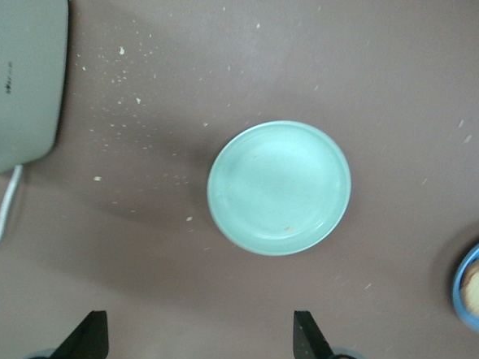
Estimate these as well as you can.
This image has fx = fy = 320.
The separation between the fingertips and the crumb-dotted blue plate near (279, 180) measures 12.8 inches.
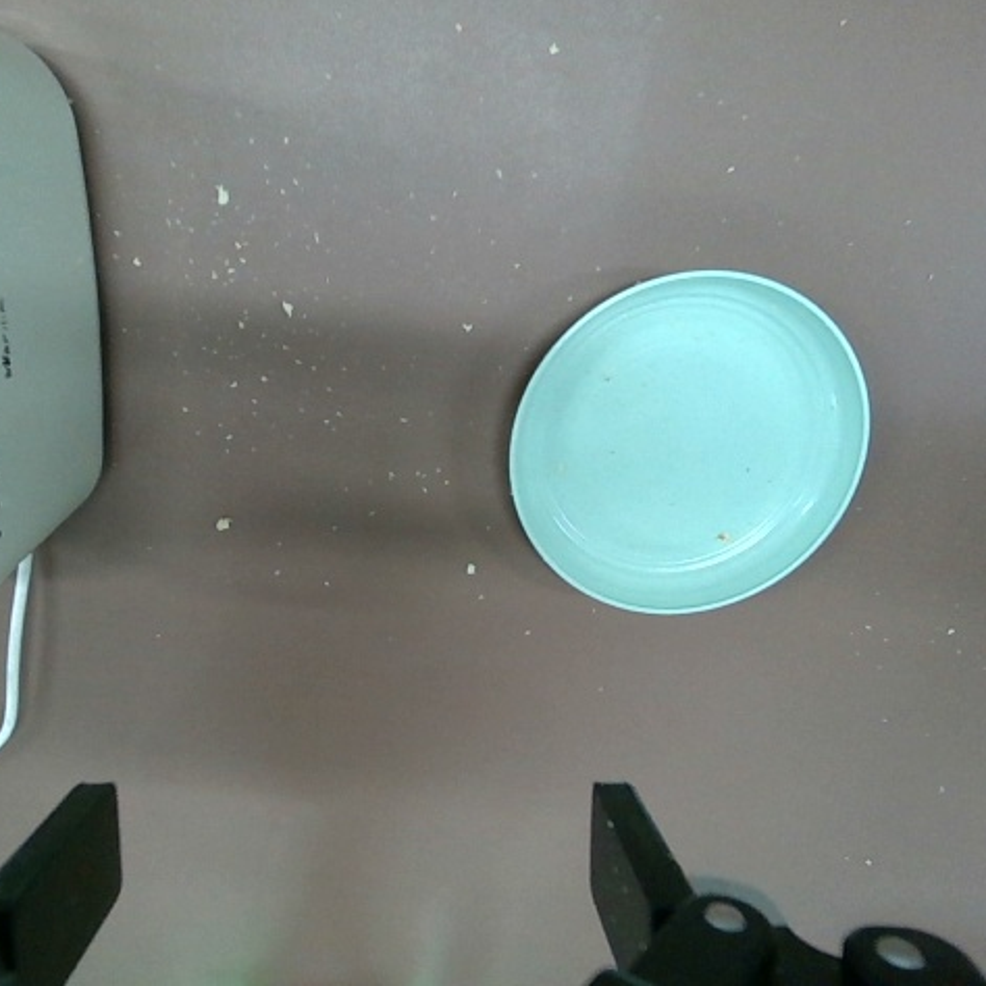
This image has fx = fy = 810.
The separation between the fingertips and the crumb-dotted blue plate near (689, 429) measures 14.1 inches.
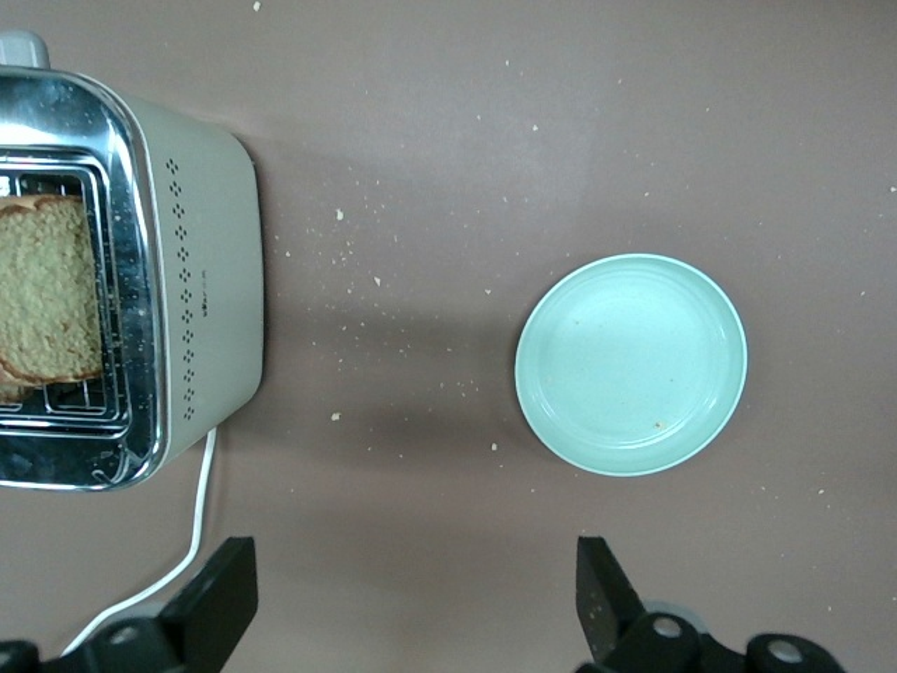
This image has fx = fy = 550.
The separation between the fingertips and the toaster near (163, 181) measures 10.7 inches.
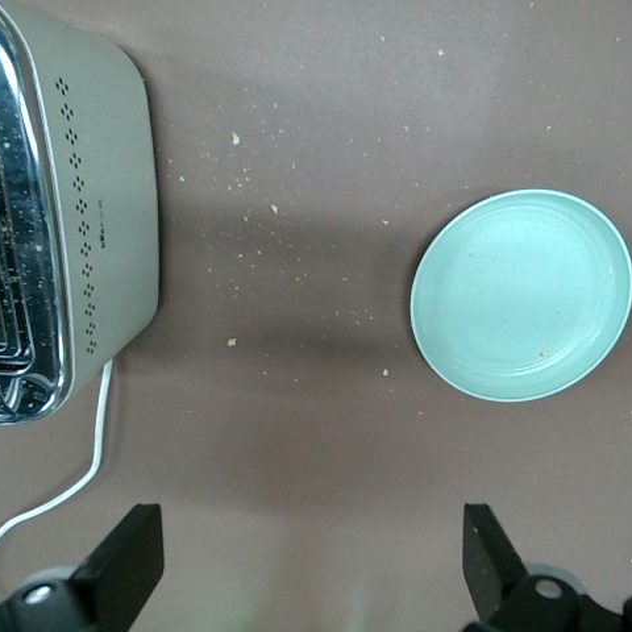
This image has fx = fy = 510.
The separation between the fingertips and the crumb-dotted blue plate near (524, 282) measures 14.4 inches.
